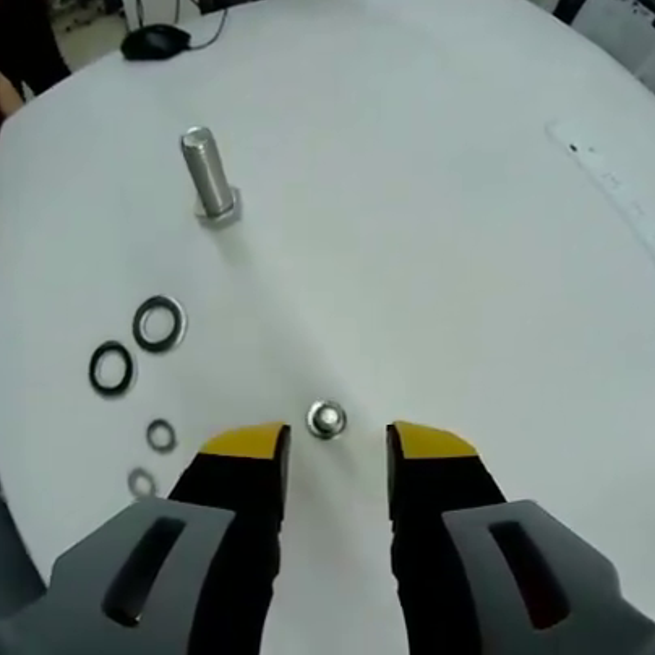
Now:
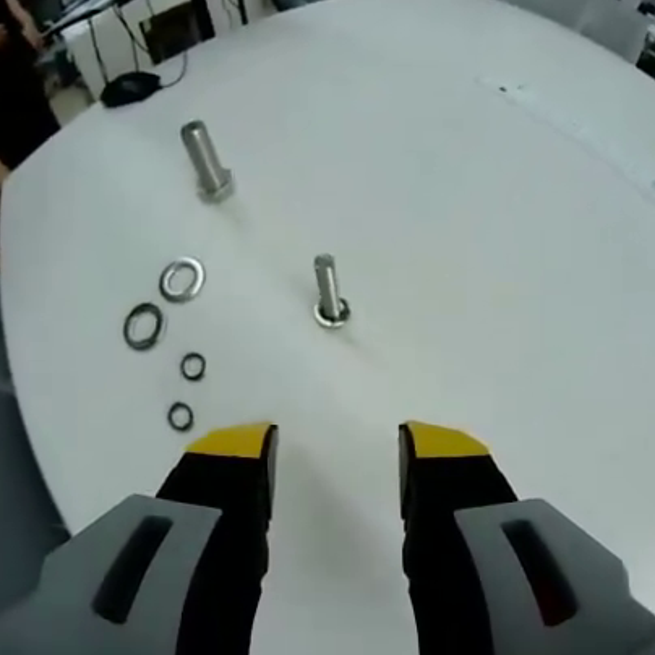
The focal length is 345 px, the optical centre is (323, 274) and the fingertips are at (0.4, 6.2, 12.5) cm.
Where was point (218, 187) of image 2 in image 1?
[220, 211]
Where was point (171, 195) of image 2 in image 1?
[166, 207]
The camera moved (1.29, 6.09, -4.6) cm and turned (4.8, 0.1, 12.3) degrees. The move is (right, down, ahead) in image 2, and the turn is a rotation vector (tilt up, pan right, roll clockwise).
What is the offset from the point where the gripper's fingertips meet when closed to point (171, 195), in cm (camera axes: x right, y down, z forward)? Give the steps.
In image 1: (166, 207)
Lens distortion: significant, but it mostly cancels in the depth
Without the rotation = (166, 207) rotated by (-4.8, -0.1, -12.3) degrees = (159, 271)
Disparity in y = 271 − 195 = 76 px
Pixels from centre = 271 − 274 = -3 px
Depth = (focal length × move down − pixels from centre × move ahead) ÷ disparity = (345 × 6.09 − (-3) × (-4.6)) ÷ 76 = (2101.05 − 13.8) ÷ 76 = 2087.25 ÷ 76 = 27.5 cm
Right of the camera ≈ -13.4 cm
Down from the camera ≈ -7.0 cm
Offset = (right, down, depth) − fingertips = (-13.4, -7.0, 27.5) − (0.4, 6.2, 12.5) = (-13.8, -13.2, 15.0) cm
Would closing now pinch that exact spot? no
